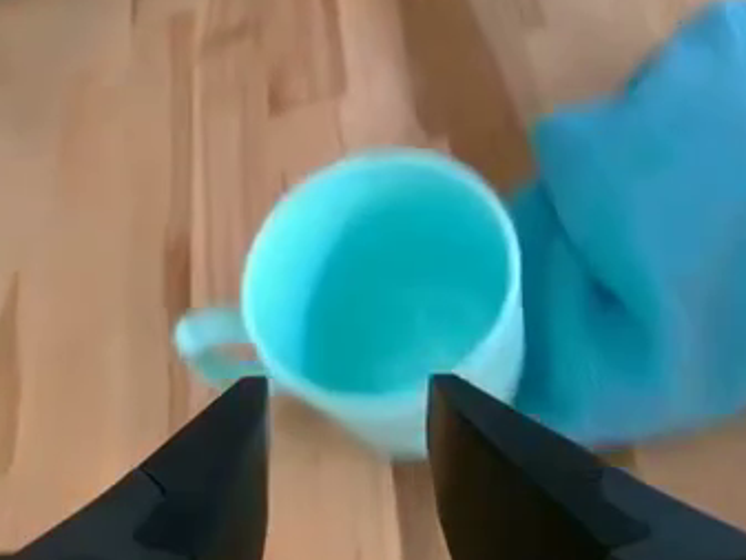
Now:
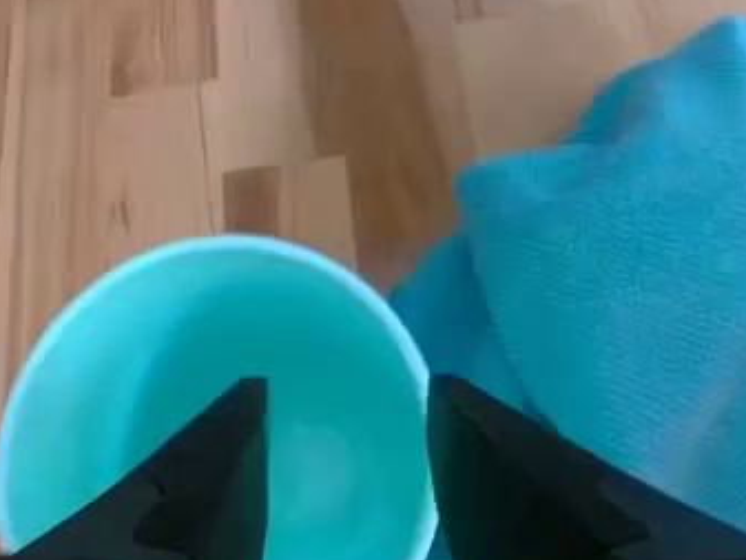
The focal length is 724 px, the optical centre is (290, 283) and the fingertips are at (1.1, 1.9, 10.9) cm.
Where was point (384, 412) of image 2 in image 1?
[491, 283]
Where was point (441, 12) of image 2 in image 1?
[512, 27]
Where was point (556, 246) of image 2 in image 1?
[605, 167]
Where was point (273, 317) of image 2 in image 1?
[411, 216]
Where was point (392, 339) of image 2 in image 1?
[498, 227]
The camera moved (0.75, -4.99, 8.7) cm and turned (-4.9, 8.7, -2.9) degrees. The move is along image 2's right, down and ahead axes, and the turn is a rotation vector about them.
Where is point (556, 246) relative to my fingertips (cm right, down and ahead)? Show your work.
Match in image 1: (605, 167)
Lens distortion: small
With the camera's turn undone = (605, 167) rotated by (4.9, -8.7, 2.9) degrees = (492, 123)
Shift in y = 123 - 246 = -123 px
Pixels from centre = 123 - 283 = -160 px
Depth = (focal length * move down - pixels from centre * move ahead) / shift = (724 * (-4.99) - (-160) * 8.7) / (-123) = (-3612.76 - (-1392)) / (-123) = -2220.76 / (-123) = 18.1 cm
Right of the camera = (x - centre x) * depth / focal length = (556 - 290) * 18.1 / 724 = 6.7 cm
Down from the camera = (y - centre y) * depth / focal length = (246 - 283) * 18.1 / 724 = -0.9 cm
From the fingertips = (right, down, depth) - fingertips = (6.7, -0.9, 18.1) - (1.1, 1.9, 10.9) = (5.6, -2.8, 7.2) cm
Between the fingers? no
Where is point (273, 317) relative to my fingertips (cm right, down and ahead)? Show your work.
Match in image 1: (411, 216)
Lens distortion: small
With the camera's turn undone = (411, 216) rotated by (4.9, -8.7, 2.9) degrees = (305, 158)
Shift in y = 158 - 317 = -159 px
Pixels from centre = 158 - 283 = -125 px
Depth = (focal length * move down - pixels from centre * move ahead) / shift = (724 * (-4.99) - (-125) * 8.7) / (-159) = (-3612.76 - (-1087.5)) / (-159) = -2525.26 / (-159) = 15.9 cm
Right of the camera = (x - centre x) * depth / focal length = (273 - 290) * 15.9 / 724 = -0.4 cm
Down from the camera = (y - centre y) * depth / focal length = (317 - 283) * 15.9 / 724 = 0.7 cm
From the fingertips = (right, down, depth) - fingertips = (-0.4, 0.7, 15.9) - (1.1, 1.9, 10.9) = (-1.5, -1.2, 5.0) cm
Between the fingers? no
